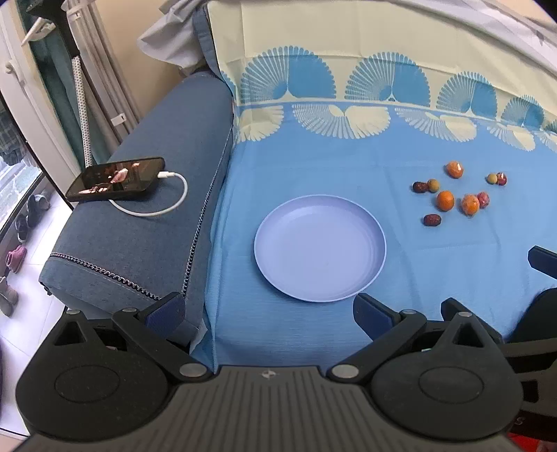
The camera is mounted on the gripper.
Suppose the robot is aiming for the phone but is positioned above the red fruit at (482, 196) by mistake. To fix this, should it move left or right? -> left
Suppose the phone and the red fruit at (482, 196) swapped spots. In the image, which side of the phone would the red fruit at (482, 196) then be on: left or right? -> left
